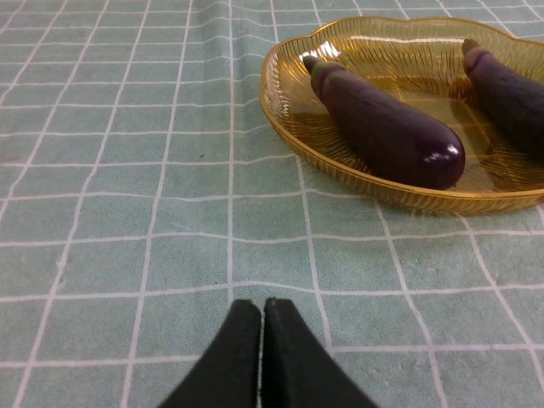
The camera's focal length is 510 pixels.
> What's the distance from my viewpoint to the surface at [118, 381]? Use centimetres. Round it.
23 cm
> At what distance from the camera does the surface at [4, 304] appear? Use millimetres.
255 mm
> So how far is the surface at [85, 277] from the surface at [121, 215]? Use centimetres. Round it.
5 cm
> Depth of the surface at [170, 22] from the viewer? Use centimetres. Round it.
52 cm
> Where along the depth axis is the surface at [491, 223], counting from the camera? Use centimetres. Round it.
31 cm
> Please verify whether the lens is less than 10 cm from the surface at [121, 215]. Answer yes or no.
no
